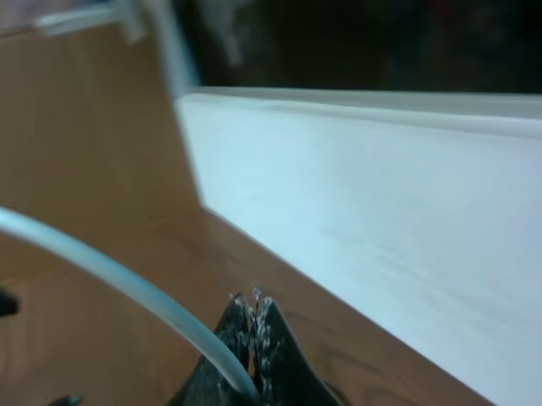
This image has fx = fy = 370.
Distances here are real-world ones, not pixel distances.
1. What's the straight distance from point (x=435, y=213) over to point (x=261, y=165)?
39.1 centimetres.
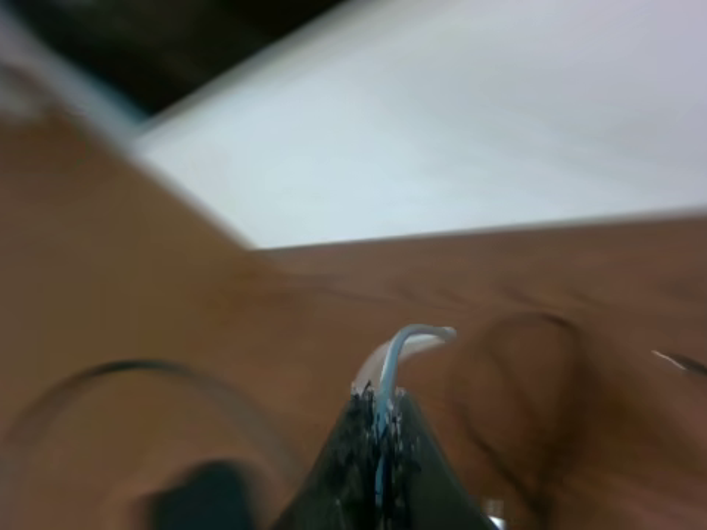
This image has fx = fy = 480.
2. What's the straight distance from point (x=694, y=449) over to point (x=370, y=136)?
51.5 centimetres.
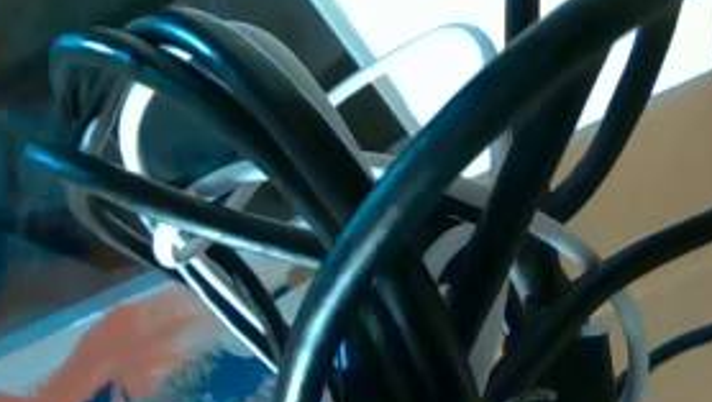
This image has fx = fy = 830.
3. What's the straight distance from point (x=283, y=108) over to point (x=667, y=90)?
100.8 centimetres.
